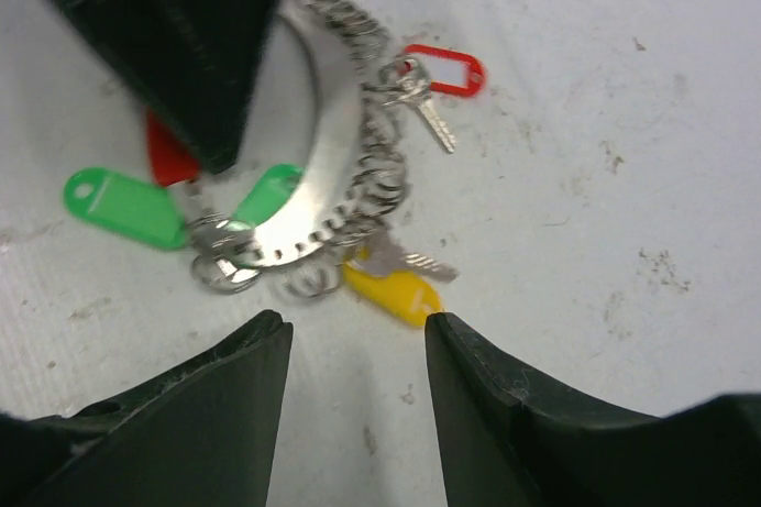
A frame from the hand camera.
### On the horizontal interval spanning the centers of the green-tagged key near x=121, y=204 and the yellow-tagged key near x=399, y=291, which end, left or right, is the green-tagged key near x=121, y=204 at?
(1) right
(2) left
(2) left

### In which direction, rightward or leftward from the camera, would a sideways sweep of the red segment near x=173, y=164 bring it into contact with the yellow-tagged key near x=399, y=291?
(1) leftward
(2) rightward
(2) rightward

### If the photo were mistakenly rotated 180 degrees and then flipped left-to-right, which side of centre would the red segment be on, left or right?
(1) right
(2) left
(2) left

